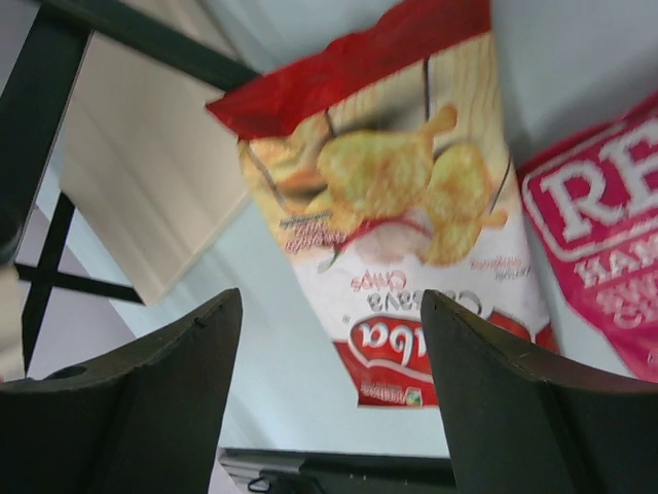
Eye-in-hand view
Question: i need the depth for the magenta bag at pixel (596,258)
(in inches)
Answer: 7.6 inches

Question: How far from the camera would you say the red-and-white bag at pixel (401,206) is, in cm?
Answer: 25.2 centimetres

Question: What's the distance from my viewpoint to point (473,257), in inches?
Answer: 9.6 inches

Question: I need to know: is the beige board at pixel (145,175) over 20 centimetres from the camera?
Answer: Yes

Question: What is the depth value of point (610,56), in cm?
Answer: 18.8 centimetres

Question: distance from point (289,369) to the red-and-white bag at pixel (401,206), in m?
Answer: 0.348 metres

